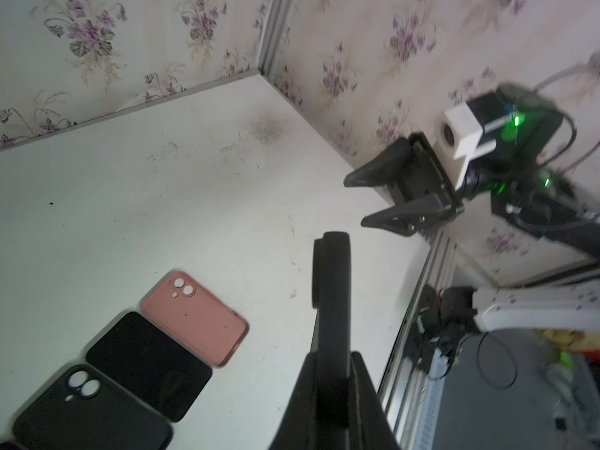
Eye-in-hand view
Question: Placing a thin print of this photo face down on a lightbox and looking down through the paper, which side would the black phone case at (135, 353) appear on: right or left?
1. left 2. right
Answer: 2

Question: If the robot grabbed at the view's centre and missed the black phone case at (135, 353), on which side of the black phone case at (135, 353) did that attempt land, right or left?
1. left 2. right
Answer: 2

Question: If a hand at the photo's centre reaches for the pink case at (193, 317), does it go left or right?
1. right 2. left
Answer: 2

